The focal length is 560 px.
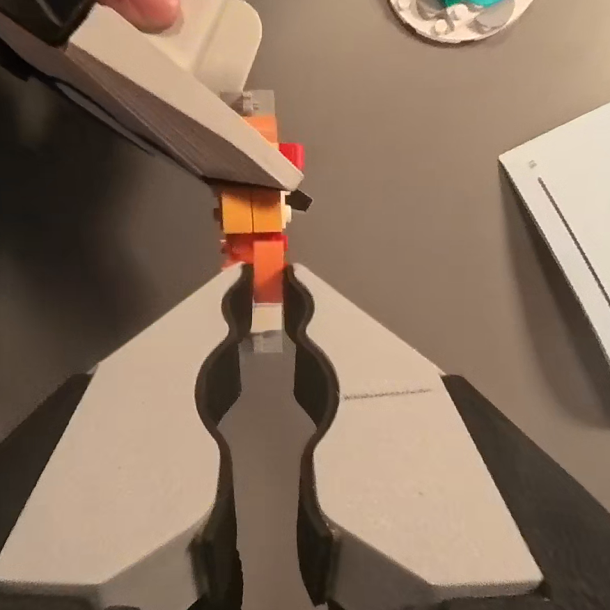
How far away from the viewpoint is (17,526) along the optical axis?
0.068 m

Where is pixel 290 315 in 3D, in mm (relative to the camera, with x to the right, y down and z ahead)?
(-4, 2, 126)

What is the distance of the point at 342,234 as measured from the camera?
242 mm

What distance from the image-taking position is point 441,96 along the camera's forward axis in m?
0.237

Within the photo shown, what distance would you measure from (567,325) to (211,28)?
0.175 metres

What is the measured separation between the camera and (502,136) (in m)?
0.235

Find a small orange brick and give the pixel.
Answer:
(267, 274)

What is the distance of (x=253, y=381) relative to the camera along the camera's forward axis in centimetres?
24.7

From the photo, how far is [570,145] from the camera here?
22.9cm

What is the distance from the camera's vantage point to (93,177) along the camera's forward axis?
252mm

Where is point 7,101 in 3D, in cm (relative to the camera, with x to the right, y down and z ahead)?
(-14.0, -9.5, 25.5)

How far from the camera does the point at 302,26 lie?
24.2 centimetres
